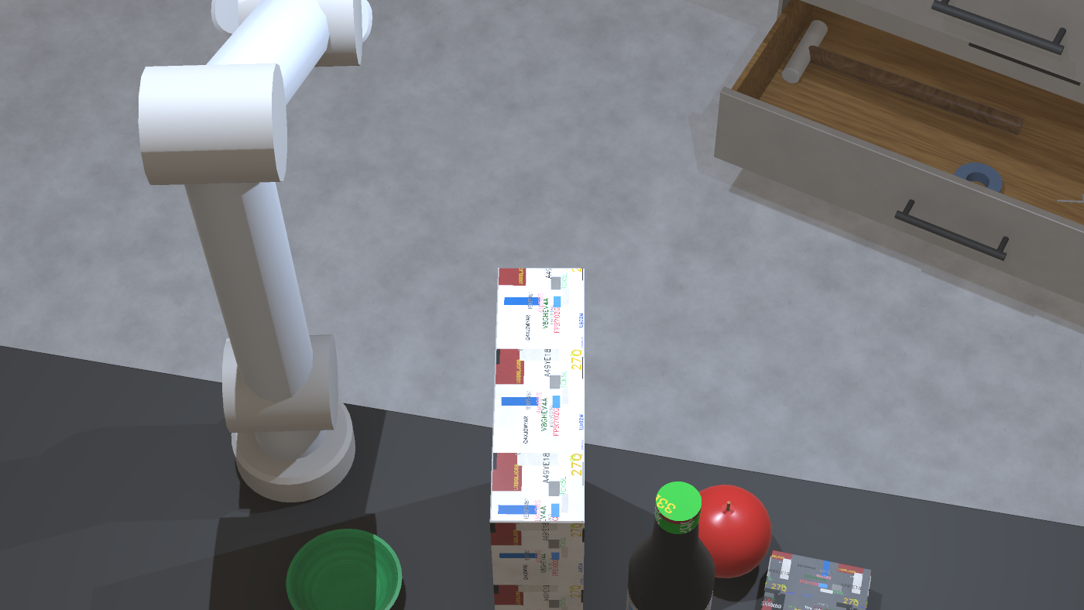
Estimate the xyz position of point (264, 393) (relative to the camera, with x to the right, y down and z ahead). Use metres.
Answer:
(-0.207, 0.066, 1.410)

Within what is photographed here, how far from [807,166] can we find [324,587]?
129.0 cm

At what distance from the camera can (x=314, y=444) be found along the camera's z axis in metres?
1.488

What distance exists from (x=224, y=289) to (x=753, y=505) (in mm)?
434

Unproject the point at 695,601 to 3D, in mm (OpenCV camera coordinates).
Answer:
(105, 203, 1296)

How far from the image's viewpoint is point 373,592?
145.4 cm

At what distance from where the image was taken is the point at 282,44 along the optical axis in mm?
1231

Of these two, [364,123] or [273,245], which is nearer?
[273,245]

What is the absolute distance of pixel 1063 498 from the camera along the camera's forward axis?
2485mm

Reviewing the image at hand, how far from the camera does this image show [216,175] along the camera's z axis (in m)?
1.150

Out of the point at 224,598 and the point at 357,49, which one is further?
the point at 224,598

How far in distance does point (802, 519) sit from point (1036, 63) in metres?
0.875

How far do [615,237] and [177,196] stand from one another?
0.652m

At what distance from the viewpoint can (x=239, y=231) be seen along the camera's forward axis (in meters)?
1.220

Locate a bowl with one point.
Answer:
(344, 573)

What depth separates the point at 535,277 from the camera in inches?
50.82

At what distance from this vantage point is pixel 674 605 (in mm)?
1293

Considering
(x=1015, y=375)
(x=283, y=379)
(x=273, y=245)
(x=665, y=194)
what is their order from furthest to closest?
1. (x=665, y=194)
2. (x=1015, y=375)
3. (x=283, y=379)
4. (x=273, y=245)
